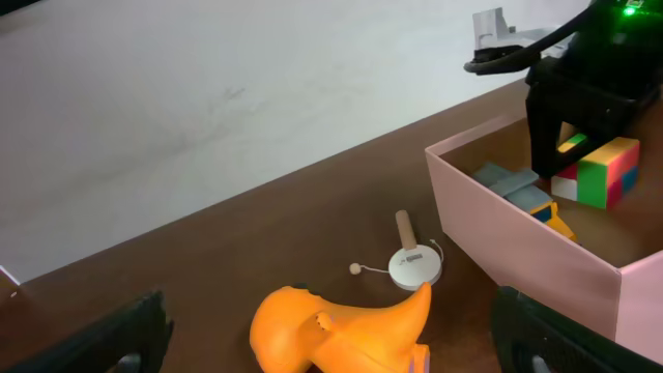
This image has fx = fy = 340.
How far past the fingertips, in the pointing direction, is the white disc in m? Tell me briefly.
0.188m.
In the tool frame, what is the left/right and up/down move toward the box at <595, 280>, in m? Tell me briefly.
Move 0.139m to the right and 0.049m down.
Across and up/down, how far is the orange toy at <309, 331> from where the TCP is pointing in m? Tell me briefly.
Shift 0.016m to the left and 0.123m down.
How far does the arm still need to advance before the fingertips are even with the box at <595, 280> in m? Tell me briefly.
0.065m or so.
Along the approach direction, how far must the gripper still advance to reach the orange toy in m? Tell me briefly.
Around 0.097m to go.
